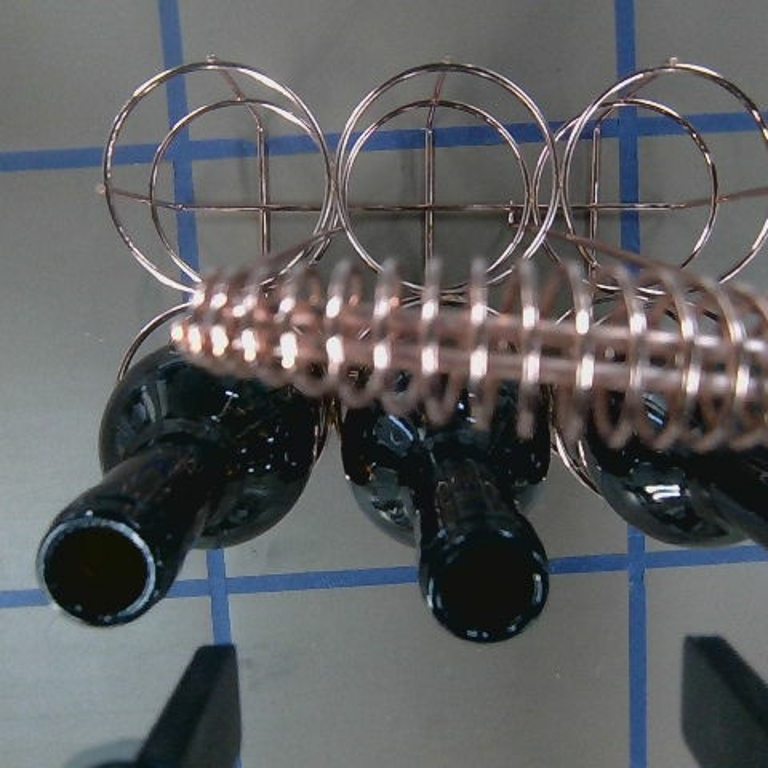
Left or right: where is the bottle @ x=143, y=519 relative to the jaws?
Left.
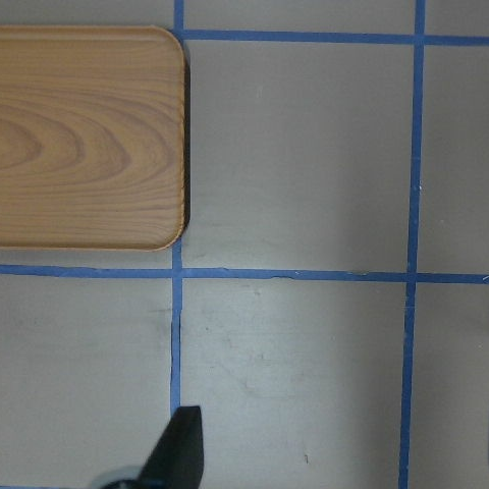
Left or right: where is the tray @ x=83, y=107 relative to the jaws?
Left.
